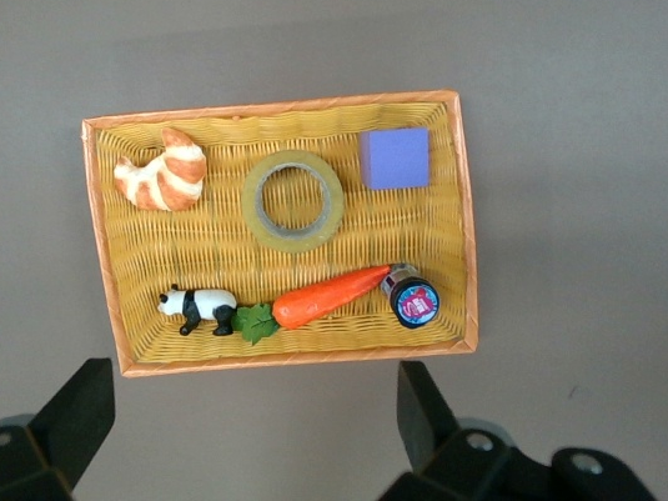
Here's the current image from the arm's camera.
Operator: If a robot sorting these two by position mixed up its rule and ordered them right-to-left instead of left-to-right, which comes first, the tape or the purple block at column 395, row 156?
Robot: the purple block
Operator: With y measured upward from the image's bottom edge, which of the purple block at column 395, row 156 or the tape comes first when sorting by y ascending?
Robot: the tape
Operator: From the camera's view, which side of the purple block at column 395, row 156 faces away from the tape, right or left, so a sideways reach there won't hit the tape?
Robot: right
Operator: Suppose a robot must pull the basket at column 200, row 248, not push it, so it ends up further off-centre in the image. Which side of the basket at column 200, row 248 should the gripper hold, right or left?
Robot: left
